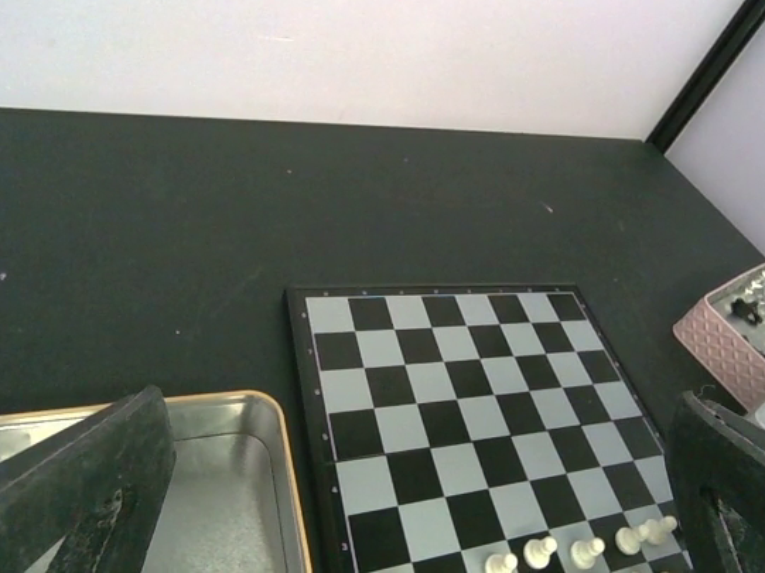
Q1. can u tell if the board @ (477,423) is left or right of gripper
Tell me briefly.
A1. Right, judging by the image.

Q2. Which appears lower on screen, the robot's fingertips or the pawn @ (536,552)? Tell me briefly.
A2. The pawn @ (536,552) is lower in the image.

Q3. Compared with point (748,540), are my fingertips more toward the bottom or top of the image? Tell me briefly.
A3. The fingertips are nearer the top of the image than point (748,540).

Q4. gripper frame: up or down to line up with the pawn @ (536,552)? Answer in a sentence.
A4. For pointing at the pawn @ (536,552), the required vertical shift in the gripper's frame is down.

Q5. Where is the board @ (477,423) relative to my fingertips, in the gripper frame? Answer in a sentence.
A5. The gripper should go 38 millimeters right, 213 millimeters down and 222 millimeters forward.

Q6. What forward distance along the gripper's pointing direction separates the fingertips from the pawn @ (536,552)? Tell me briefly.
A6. 143 millimeters forward.

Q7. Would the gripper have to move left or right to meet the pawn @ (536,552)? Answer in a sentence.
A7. The answer is right.

